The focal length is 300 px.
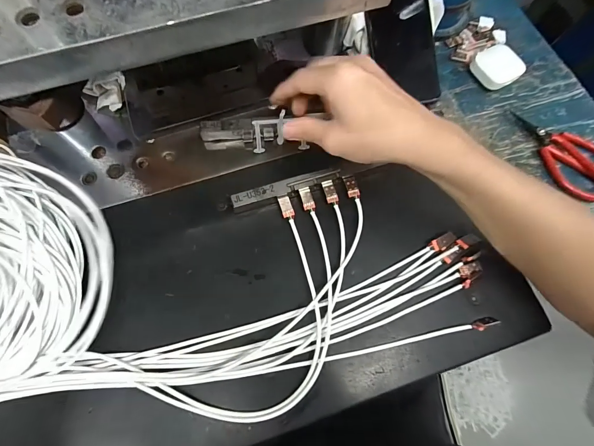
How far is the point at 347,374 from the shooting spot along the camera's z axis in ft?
0.915

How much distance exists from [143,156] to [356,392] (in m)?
0.328

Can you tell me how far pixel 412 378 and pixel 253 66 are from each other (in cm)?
35.3

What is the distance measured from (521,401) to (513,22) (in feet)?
3.115

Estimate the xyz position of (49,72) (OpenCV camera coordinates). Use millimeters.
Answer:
(-148, -90, 169)

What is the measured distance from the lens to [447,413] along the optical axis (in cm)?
54.4

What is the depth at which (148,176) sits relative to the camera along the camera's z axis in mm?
326

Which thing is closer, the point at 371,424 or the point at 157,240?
the point at 157,240

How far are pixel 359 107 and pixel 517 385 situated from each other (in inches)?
40.61

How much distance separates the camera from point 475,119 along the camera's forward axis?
1.228ft

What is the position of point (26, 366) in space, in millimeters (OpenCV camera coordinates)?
(-225, 119, 233)

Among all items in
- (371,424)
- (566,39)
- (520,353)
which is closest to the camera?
(371,424)

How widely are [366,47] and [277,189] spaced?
21.3cm

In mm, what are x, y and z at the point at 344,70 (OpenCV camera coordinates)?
(35, -117, 235)

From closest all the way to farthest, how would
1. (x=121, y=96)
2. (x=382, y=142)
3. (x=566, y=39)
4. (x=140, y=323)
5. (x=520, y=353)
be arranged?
(x=382, y=142) → (x=140, y=323) → (x=121, y=96) → (x=520, y=353) → (x=566, y=39)

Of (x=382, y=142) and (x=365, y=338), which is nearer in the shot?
(x=382, y=142)

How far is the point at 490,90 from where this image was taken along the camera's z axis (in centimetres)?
38.6

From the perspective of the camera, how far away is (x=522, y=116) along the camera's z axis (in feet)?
1.248

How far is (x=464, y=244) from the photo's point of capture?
1.045ft

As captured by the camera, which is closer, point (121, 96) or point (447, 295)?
point (447, 295)

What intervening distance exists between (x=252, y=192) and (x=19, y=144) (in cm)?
28.3

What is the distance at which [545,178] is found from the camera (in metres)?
0.359

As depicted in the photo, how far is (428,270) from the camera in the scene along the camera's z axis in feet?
1.026
